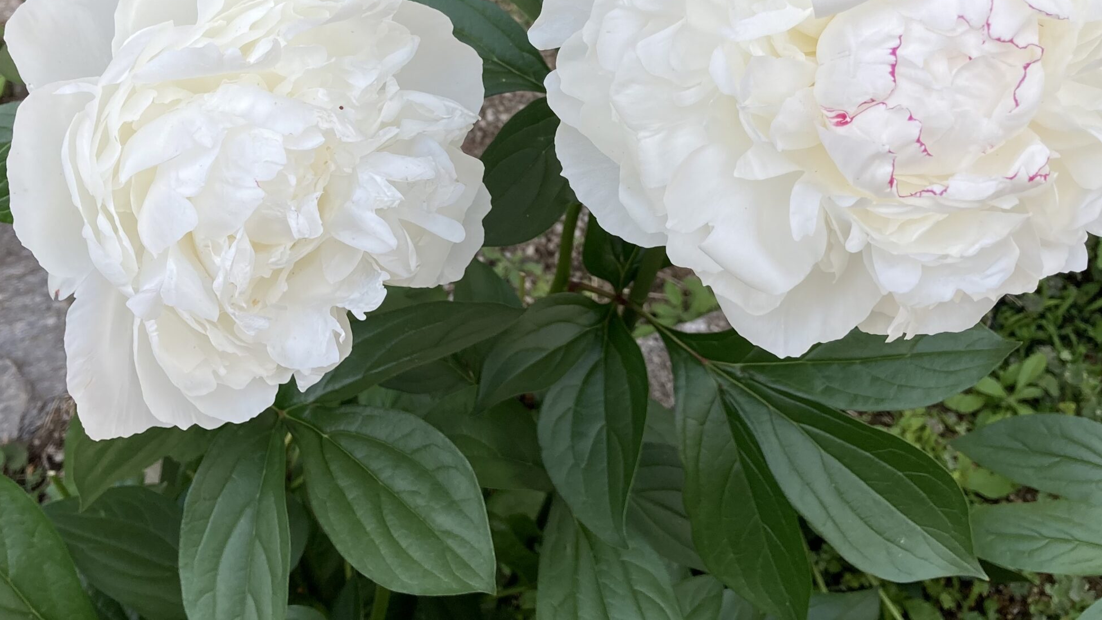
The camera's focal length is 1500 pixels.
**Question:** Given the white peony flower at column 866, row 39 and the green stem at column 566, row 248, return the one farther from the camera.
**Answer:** green stem

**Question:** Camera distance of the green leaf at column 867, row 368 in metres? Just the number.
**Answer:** 0.480

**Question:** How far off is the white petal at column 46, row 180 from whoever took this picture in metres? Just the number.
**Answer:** 0.369

